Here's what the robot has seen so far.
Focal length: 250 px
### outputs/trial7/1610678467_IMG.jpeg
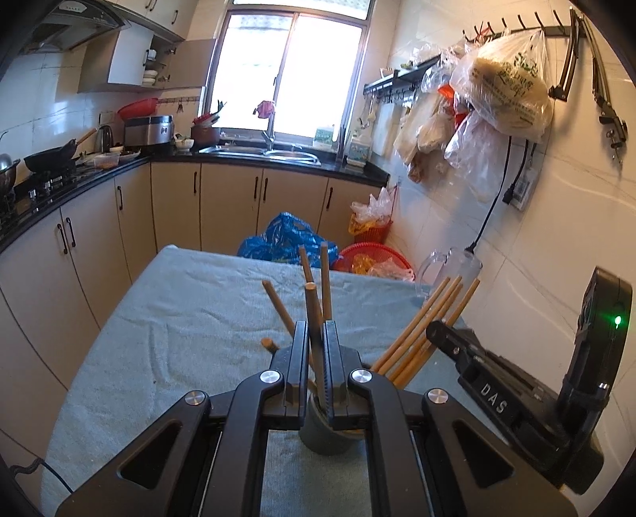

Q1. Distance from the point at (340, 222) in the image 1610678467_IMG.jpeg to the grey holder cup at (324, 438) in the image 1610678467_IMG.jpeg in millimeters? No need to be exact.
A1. 1326

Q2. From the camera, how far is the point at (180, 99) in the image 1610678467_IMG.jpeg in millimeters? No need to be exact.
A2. 1336

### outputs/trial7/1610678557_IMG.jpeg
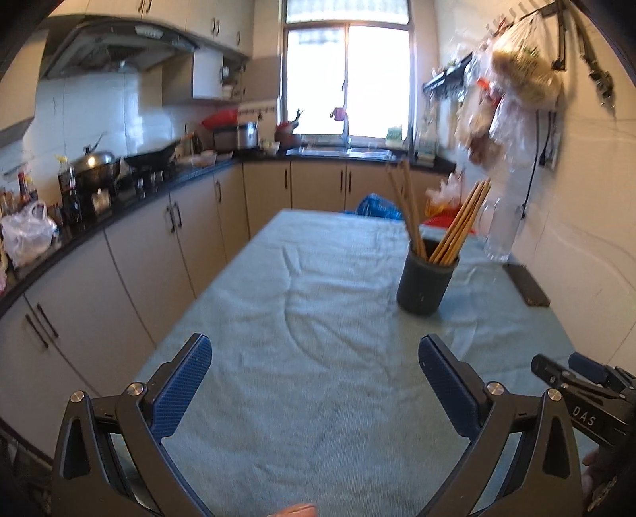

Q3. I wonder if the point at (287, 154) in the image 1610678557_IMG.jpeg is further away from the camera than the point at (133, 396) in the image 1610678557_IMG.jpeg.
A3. Yep.

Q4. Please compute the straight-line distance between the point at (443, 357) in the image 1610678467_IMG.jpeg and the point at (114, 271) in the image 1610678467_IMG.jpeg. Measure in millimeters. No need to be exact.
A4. 1418

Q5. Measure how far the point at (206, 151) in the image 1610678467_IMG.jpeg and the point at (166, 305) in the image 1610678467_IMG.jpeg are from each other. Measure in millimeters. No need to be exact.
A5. 1257

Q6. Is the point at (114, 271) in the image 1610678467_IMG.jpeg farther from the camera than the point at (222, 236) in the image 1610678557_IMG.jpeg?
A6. Nope.

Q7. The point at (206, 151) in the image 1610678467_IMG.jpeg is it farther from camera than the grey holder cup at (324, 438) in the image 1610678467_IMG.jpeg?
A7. Yep.

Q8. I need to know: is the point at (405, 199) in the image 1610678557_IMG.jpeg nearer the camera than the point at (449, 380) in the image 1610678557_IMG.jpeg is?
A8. Nope.

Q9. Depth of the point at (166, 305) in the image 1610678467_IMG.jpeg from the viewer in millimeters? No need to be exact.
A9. 353

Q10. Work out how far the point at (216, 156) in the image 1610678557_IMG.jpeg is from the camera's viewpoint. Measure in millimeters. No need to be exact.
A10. 1382

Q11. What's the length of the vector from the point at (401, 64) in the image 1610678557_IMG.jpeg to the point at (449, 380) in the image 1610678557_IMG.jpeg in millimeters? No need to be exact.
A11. 2331

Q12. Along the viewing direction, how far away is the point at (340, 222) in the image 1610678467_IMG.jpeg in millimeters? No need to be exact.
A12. 1442

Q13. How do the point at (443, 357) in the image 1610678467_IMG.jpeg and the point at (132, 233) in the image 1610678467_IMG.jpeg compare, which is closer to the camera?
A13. point at (443, 357) in the image 1610678467_IMG.jpeg

